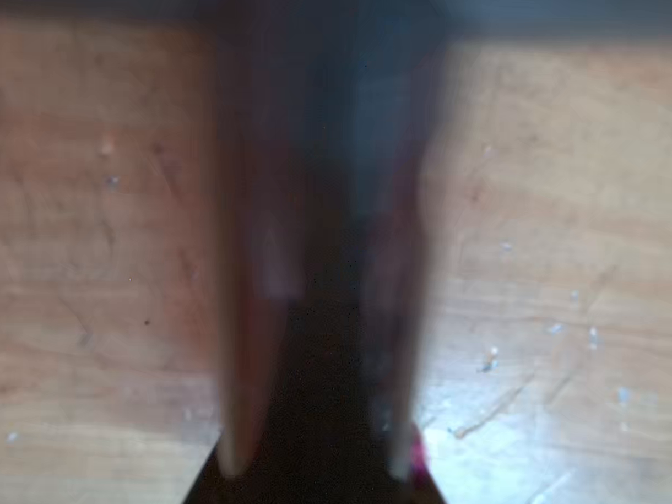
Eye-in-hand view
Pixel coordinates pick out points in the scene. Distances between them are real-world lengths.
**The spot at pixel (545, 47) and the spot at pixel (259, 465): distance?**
roughly 10.7 centimeters

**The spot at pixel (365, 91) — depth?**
I'd estimate 7.8 centimeters.

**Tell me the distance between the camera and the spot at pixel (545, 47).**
Roughly 7.9 centimeters.

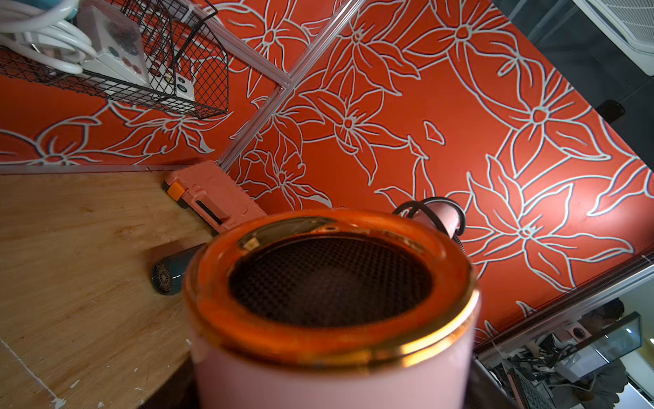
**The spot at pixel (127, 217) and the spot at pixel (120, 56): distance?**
roughly 34.1 centimeters

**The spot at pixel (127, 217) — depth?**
I'd estimate 51.9 centimeters.

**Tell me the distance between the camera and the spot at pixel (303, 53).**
Roughly 75.8 centimeters.

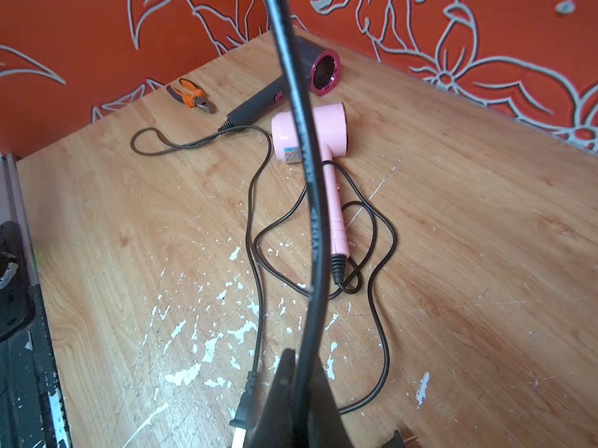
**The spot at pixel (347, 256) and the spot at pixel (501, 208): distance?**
roughly 22.7 centimeters

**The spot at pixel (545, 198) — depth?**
I'd estimate 33.7 centimeters.

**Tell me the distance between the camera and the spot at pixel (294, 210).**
Roughly 35.5 centimeters.

